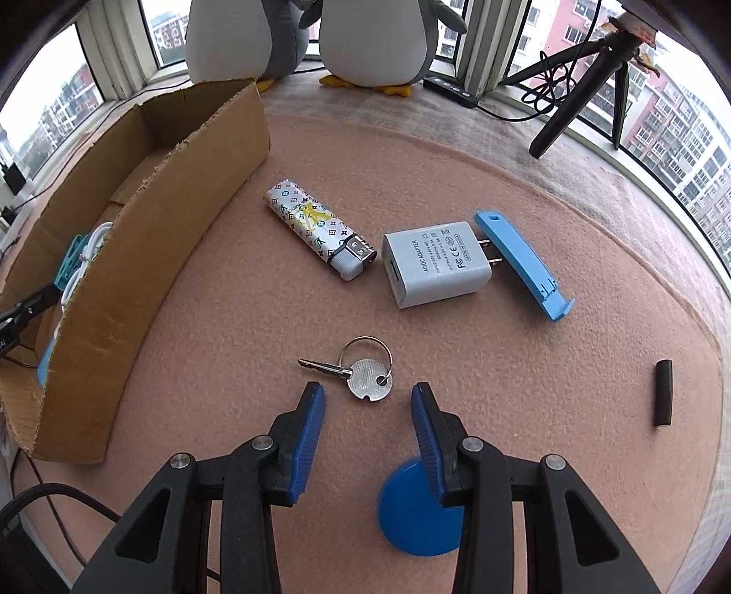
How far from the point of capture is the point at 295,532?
101 mm

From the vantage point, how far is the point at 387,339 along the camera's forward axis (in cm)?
13.7

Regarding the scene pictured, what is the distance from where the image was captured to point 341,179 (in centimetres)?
17.4

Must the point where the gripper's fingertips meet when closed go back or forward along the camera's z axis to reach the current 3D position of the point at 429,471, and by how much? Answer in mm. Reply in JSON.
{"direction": "back", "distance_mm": 50}

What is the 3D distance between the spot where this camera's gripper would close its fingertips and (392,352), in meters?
0.02

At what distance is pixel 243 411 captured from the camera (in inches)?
4.76

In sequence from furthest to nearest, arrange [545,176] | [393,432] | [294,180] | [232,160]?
[545,176], [294,180], [232,160], [393,432]

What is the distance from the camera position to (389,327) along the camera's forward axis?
0.14 metres

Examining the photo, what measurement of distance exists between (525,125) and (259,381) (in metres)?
0.36

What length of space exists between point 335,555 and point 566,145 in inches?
17.06

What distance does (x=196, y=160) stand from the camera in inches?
4.40

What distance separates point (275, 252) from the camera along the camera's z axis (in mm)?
152

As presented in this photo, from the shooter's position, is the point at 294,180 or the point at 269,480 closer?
the point at 269,480

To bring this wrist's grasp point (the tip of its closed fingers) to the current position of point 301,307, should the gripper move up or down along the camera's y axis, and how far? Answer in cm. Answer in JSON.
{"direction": "up", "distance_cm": 4.1}

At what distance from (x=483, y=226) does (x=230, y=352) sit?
0.503 ft

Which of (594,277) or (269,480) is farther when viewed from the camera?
(594,277)

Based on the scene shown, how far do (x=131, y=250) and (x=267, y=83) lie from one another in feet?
0.94

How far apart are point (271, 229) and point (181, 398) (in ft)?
0.36

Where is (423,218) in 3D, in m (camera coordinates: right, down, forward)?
(0.035, -0.061, 0.164)

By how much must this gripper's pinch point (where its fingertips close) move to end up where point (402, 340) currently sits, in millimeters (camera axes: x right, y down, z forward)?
(16, -25, 7)

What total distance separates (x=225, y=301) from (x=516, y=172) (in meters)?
0.24

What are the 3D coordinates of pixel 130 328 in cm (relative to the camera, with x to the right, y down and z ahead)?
(-12.7, 0.6, 11.2)

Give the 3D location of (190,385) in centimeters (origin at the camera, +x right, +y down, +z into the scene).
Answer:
(-9.2, 3.6, 12.3)

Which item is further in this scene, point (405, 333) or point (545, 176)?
point (545, 176)

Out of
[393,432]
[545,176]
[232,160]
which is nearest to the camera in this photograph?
[393,432]

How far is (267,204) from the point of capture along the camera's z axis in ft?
0.54

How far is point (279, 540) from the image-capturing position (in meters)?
0.10
